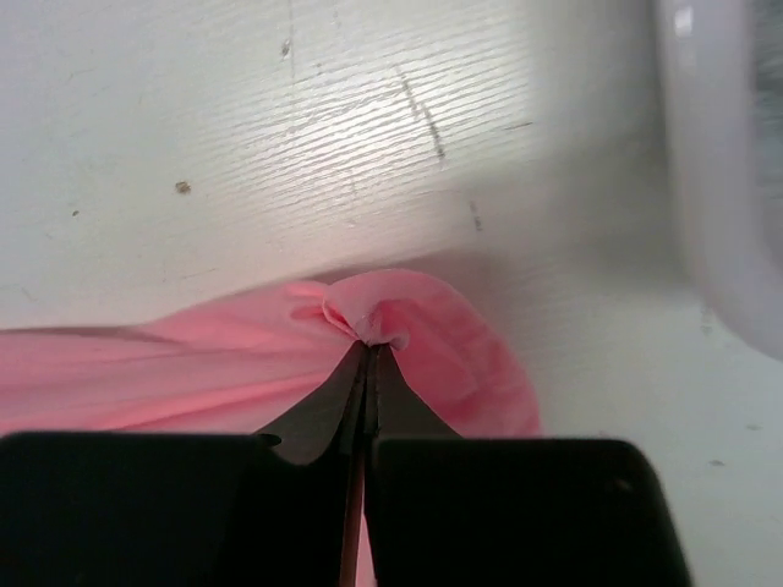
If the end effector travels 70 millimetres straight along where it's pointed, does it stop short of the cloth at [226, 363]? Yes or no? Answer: No
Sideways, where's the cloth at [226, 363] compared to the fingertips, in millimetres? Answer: Left by 71 millimetres
